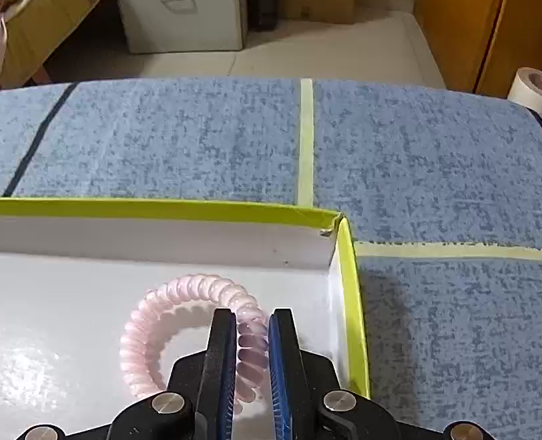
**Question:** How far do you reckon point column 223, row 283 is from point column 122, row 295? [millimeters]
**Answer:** 44 mm

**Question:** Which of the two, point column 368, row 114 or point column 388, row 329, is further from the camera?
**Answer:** point column 368, row 114

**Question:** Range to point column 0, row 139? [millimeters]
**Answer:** 215 mm

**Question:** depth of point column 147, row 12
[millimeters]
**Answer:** 1112 mm

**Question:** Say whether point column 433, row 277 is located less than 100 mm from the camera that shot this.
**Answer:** no

